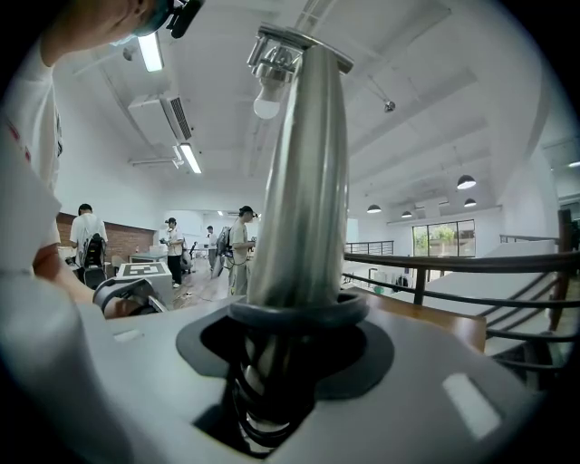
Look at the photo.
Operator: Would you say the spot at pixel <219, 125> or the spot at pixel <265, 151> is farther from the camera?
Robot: the spot at pixel <265, 151>
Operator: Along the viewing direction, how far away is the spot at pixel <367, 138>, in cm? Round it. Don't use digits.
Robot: three hundred one centimetres
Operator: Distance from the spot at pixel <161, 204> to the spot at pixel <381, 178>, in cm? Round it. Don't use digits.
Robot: eight hundred eight centimetres
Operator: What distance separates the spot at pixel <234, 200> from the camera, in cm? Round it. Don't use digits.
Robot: four hundred sixty-two centimetres
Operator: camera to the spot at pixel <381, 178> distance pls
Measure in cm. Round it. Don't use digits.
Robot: four hundred sixty-one centimetres
